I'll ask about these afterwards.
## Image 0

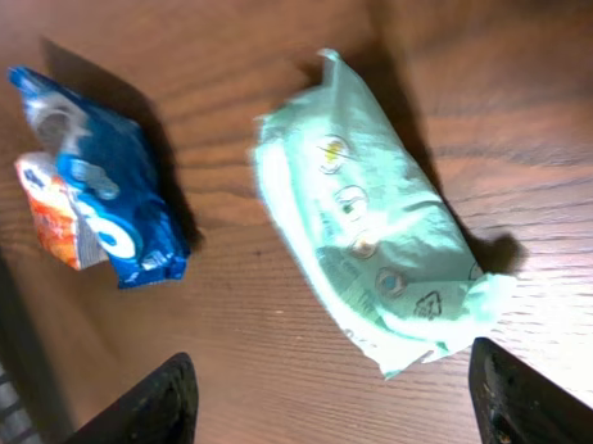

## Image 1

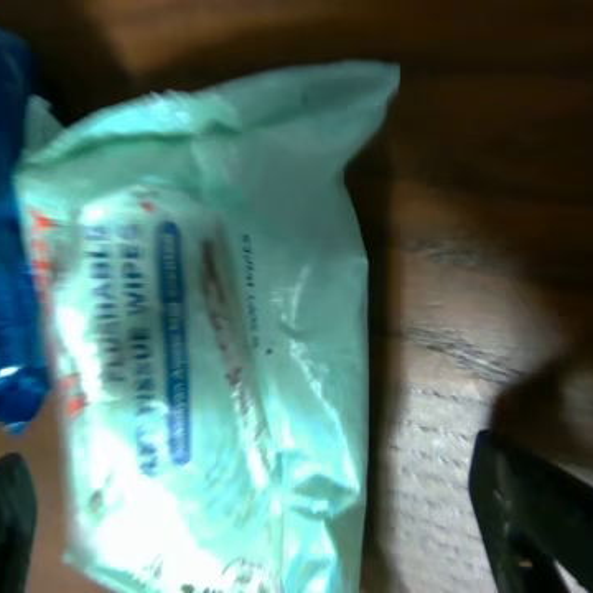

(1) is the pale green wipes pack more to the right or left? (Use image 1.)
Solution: left
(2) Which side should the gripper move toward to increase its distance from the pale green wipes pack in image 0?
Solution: left
